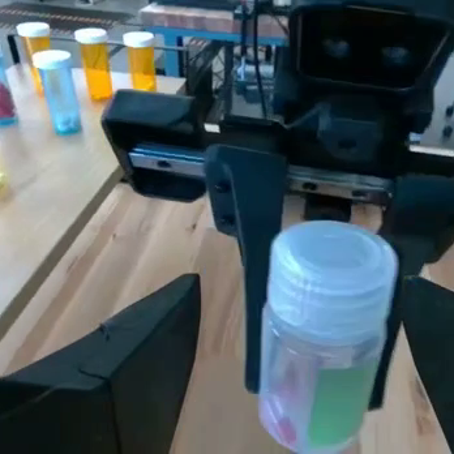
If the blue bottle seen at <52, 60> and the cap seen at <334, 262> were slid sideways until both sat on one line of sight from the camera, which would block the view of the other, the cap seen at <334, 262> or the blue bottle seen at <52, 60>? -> the cap
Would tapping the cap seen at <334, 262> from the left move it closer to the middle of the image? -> no
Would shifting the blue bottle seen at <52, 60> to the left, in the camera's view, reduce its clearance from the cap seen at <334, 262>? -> no
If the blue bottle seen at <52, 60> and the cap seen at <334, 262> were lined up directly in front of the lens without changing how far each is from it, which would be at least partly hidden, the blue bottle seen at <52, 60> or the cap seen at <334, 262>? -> the blue bottle
